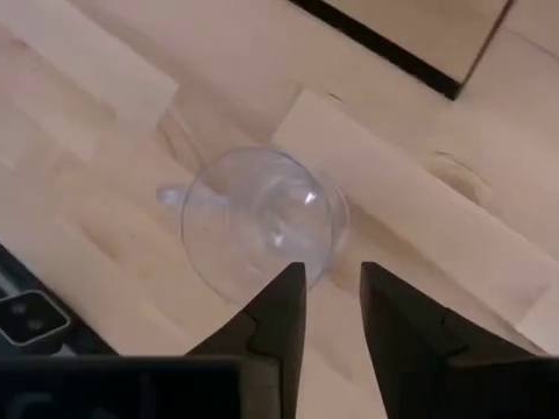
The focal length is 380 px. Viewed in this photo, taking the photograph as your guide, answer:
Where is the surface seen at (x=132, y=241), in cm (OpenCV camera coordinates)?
(-10.6, 2.3, 28.1)

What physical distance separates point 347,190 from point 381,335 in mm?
156

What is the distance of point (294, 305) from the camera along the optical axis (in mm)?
78

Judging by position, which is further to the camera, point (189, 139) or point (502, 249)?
point (189, 139)

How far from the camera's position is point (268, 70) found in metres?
0.25

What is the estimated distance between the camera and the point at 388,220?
229 mm

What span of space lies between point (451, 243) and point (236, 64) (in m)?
0.18

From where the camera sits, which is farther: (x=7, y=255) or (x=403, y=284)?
(x=7, y=255)

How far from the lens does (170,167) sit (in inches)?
10.66

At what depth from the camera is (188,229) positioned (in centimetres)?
26.8

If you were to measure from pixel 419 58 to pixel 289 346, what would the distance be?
20.8 cm

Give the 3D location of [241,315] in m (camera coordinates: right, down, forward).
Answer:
(-0.007, 0.020, 0.072)

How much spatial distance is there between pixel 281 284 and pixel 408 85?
0.18 metres

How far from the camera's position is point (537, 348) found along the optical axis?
0.21 m

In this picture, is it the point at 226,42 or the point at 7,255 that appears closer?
the point at 226,42

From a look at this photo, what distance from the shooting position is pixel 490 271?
213 millimetres

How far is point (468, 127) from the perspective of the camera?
214 millimetres
